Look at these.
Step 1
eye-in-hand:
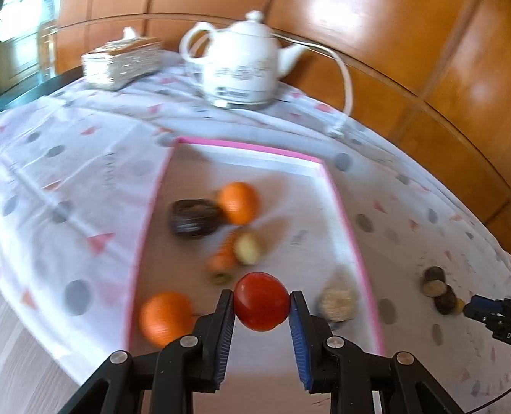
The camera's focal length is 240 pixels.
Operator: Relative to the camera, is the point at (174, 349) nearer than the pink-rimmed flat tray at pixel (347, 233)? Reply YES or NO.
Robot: YES
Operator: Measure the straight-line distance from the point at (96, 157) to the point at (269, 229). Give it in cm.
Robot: 24.3
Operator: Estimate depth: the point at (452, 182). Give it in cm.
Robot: 43.3
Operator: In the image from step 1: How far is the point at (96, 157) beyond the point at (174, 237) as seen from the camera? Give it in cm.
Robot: 5.3
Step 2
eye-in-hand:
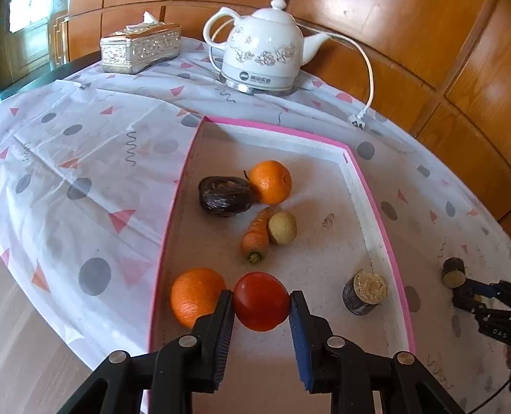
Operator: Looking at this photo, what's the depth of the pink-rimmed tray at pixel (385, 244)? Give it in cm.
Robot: 19.2
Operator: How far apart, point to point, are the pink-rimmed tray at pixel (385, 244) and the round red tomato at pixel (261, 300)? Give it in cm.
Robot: 15.1
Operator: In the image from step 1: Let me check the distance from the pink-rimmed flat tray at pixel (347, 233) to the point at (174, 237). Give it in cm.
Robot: 16.7
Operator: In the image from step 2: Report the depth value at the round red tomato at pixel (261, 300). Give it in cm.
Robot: 9.9
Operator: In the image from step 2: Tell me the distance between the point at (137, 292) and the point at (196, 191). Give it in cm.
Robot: 10.6
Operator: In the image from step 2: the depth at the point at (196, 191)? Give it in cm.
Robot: 21.4
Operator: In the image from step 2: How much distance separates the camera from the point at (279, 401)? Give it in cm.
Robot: 11.5
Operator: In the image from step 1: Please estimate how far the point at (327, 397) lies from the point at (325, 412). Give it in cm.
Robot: 1.3
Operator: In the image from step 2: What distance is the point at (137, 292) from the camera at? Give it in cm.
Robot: 14.6
